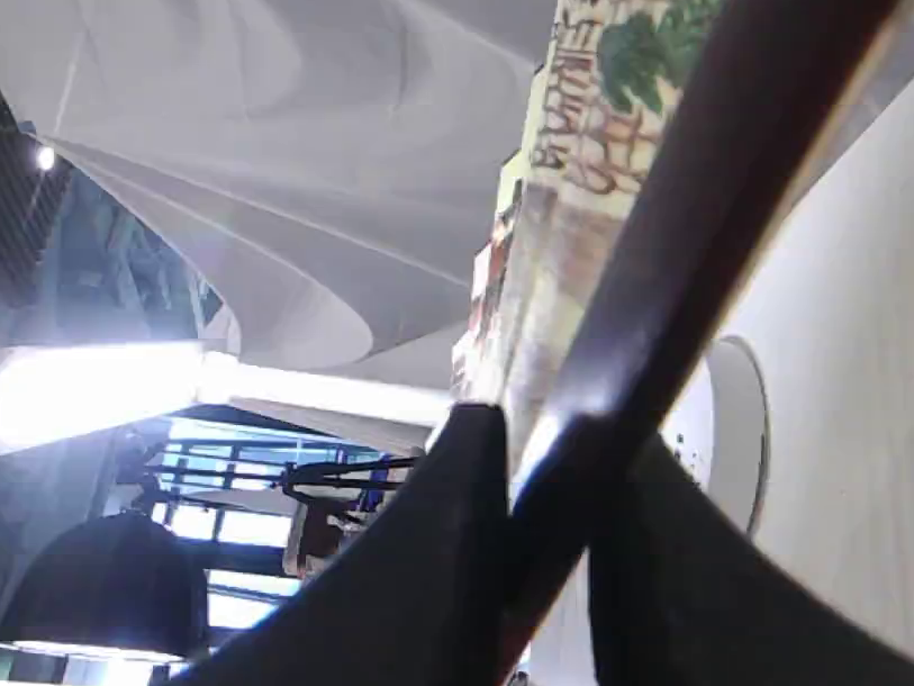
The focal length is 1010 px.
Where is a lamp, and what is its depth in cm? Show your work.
Location: (107, 604)
Opposite edges: (22, 578), (206, 593)
Span in the image = sqrt((206 - 22)^2 + (593 - 578)^2) = 185 px
True span: about 67.8 cm
Depth = focal length * true span / span in the image = 1010 * 67.8 / 185 = 370.2 cm
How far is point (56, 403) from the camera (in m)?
0.410
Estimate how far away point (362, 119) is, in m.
1.915
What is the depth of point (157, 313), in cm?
691.3
